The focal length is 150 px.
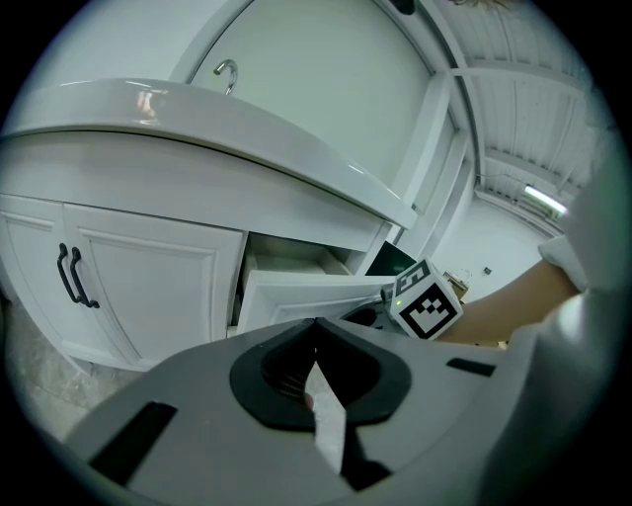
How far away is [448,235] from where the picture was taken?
213.4 cm

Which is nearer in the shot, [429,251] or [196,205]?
[196,205]

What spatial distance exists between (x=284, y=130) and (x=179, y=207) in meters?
0.147

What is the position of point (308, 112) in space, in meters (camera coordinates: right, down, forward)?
(-0.019, -0.705, 0.600)

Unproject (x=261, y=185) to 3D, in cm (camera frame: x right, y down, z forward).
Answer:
(-6.4, -8.1, 17.3)

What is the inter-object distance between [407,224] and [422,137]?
1.291 m

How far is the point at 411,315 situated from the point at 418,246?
6.679 feet

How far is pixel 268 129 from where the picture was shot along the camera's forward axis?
11.7 centimetres

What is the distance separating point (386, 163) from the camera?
100.0 centimetres

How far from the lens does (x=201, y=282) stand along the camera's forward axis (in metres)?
0.196

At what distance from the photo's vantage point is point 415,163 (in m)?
0.985

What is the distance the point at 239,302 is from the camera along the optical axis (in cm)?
25.4

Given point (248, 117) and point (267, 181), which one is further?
point (267, 181)

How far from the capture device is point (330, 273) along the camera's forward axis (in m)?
0.416

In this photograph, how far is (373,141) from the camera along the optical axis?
85.5cm

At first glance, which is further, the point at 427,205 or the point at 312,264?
the point at 427,205

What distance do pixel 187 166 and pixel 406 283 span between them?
28.8 cm
